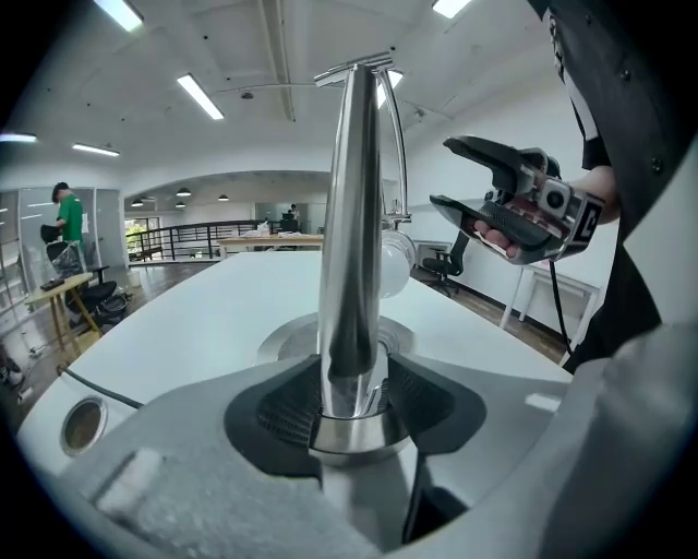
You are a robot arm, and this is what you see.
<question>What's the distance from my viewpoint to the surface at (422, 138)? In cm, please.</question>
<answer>Estimated at 281.0 centimeters.</answer>
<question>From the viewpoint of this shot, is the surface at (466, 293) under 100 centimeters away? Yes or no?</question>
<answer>No</answer>
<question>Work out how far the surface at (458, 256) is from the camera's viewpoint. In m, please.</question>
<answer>The depth is 2.085 meters.</answer>
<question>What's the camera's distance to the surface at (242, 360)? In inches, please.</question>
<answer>About 6.0 inches from the camera.</answer>
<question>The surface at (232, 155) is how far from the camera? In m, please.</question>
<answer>2.828 meters from the camera.</answer>
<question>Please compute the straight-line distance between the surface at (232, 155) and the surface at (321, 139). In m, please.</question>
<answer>~2.114 meters</answer>
